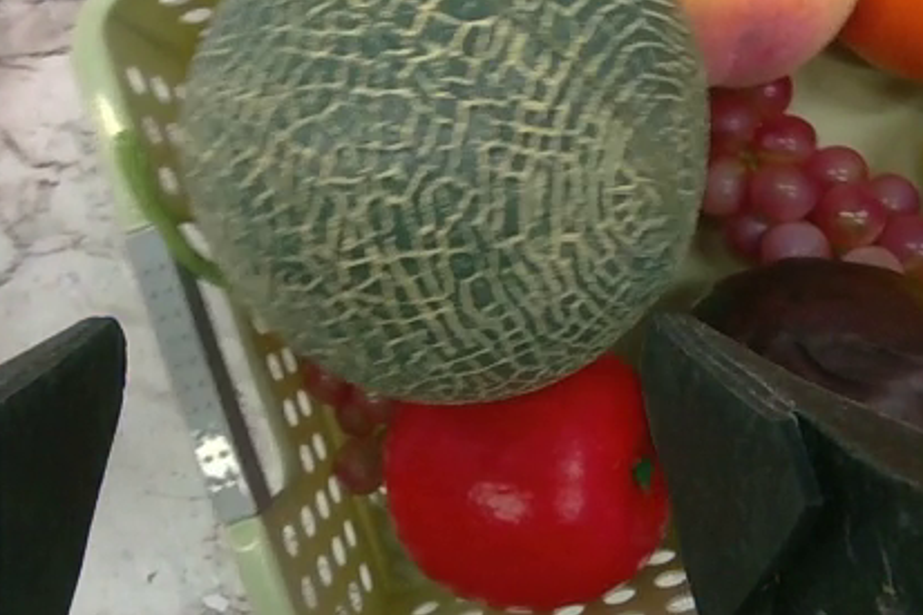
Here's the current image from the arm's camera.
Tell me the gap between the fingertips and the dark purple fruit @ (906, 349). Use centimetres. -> About 12.2 cm.
